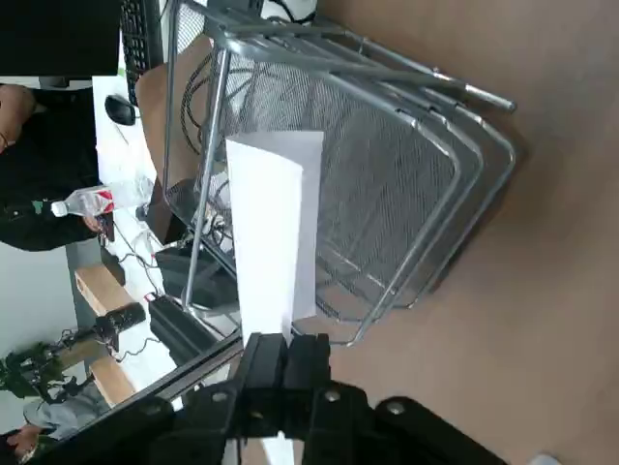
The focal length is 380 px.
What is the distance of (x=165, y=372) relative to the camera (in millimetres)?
1319

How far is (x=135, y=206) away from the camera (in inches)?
41.91

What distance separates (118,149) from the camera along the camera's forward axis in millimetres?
1018

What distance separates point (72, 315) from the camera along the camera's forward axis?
4.535 m

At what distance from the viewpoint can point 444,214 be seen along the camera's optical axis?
364mm

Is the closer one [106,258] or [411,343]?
[411,343]

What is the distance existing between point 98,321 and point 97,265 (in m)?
0.257

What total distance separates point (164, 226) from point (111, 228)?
50.9 centimetres

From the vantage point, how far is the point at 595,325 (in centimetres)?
40.0

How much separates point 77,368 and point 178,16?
5.981m

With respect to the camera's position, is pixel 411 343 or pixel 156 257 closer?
pixel 411 343

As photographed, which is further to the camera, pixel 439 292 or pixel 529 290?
pixel 439 292

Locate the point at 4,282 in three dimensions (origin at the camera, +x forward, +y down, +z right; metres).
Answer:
(3.779, 0.468, -3.141)

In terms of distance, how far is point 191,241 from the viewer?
89.7 cm

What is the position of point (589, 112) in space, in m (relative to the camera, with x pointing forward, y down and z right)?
(0.349, -0.116, 0.261)

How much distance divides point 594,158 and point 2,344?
5.311 m

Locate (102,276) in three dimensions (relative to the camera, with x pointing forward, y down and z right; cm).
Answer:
(134.5, 14.5, -76.2)

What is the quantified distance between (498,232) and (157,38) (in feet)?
2.396

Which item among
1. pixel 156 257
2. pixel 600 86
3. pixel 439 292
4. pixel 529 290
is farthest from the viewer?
pixel 156 257

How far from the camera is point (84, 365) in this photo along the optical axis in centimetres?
515.6

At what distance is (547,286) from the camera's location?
41.8 centimetres

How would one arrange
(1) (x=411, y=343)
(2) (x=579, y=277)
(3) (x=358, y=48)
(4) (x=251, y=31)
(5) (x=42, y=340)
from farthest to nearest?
1. (5) (x=42, y=340)
2. (1) (x=411, y=343)
3. (3) (x=358, y=48)
4. (2) (x=579, y=277)
5. (4) (x=251, y=31)

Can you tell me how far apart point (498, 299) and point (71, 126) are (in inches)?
62.63
